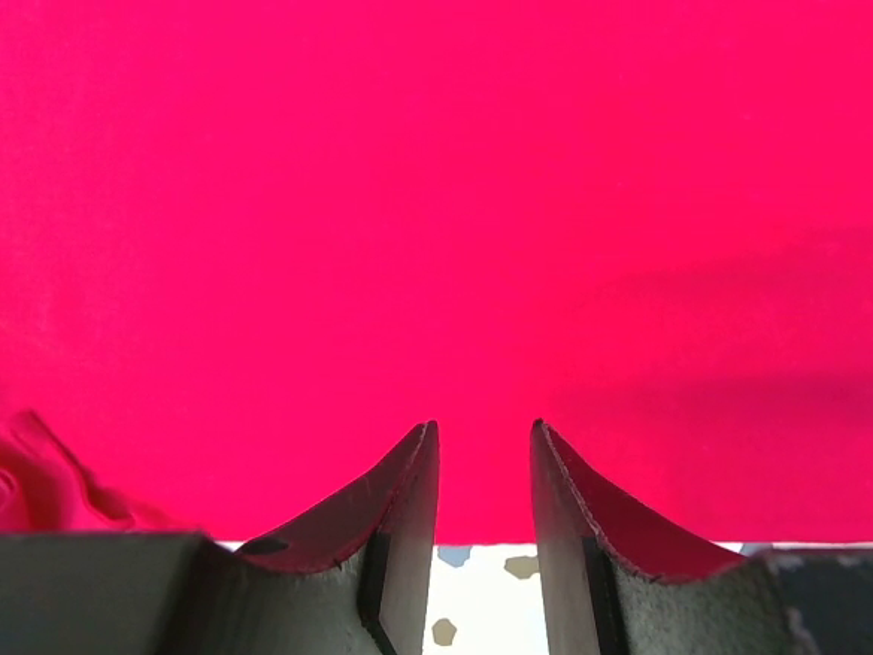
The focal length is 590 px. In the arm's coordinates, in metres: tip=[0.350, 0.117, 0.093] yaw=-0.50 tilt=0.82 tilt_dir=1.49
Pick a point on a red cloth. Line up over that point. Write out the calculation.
Red cloth: pixel (302, 230)
Where the gripper would land: (569, 387)
Gap right in the image ~ -0.119 m
Gap up in the image ~ 0.061 m
Image right, in the arm's axes = (cos(yaw), sin(yaw)) = (cos(-0.50), sin(-0.50)) = (0.878, -0.479)
Image up, in the arm's axes = (-sin(yaw), cos(yaw)) = (0.479, 0.878)
Move = gap right * image right + gap up * image up = -0.119 * (0.878, -0.479) + 0.061 * (0.479, 0.878) = (-0.075, 0.111) m
New position = tip + move = (0.350, 0.117) + (-0.075, 0.111) = (0.275, 0.228) m
Distance to move = sqrt((-0.075)**2 + 0.111**2) = 0.134 m
Lined up before moving (within 0.02 m)? 0.134 >= 0.02, so no
